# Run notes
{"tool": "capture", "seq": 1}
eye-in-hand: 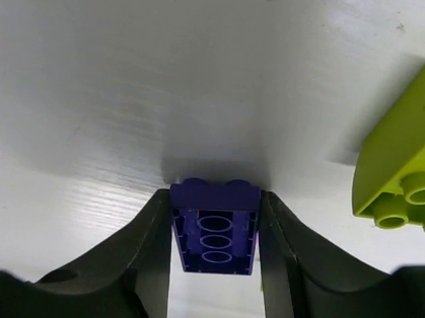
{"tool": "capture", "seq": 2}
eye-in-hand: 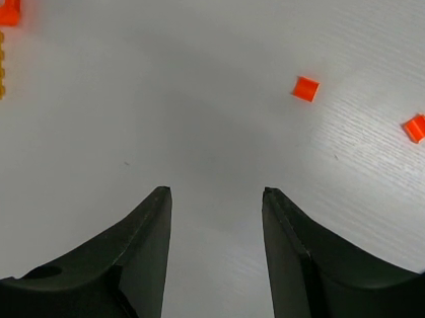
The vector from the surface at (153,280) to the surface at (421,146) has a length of 10 inches.
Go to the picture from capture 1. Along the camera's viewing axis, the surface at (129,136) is 5 inches out.
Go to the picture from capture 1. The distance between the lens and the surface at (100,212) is 7 inches.
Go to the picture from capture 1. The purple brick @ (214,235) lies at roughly 6 inches from the camera.
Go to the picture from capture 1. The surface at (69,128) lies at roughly 5 inches from the camera.
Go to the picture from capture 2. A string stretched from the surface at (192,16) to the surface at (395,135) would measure 7 inches.
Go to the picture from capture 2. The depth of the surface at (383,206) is 12 inches.
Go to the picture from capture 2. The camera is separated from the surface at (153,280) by 4 inches.
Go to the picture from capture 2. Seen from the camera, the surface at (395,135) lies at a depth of 12 inches.
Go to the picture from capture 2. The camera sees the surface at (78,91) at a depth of 14 inches.
